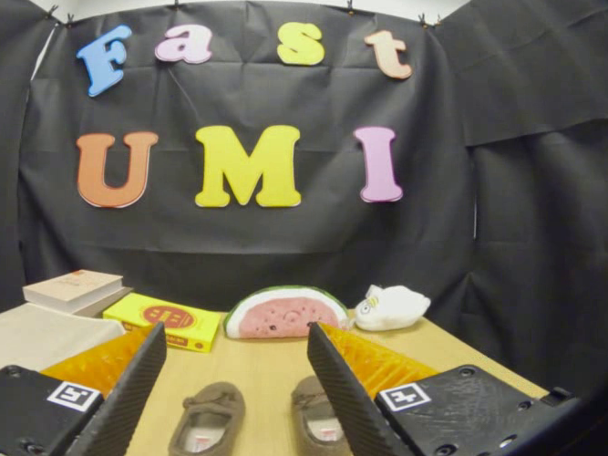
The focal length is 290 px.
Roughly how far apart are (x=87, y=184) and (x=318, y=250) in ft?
2.81

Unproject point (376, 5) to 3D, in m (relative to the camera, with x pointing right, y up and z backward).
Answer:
(0.435, 1.185, -0.978)

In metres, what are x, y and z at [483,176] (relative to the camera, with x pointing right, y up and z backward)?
(0.697, 0.191, -0.948)

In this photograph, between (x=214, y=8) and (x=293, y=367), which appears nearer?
(x=293, y=367)

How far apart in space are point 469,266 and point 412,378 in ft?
3.74

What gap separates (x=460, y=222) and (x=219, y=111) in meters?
1.00

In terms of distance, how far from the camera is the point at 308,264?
965 mm

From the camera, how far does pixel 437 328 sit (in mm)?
704

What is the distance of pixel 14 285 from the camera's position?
66.9 centimetres

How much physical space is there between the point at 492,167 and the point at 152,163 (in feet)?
4.02

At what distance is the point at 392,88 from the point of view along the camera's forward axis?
0.98 metres

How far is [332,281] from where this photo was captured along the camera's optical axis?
3.242ft

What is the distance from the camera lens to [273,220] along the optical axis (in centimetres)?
94.2

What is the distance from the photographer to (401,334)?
2.275 ft

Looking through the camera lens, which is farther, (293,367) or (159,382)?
(293,367)

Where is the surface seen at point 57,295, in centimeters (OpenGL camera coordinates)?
(-53.3, -20.0, -47.2)

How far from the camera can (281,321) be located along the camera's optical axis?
0.65 meters

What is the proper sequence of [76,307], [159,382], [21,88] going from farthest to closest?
[21,88]
[76,307]
[159,382]

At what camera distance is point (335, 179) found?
963mm

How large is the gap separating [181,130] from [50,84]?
71.6 centimetres

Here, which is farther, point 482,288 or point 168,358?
point 482,288

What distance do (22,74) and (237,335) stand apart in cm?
143.1

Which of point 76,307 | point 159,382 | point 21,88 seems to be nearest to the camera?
point 159,382
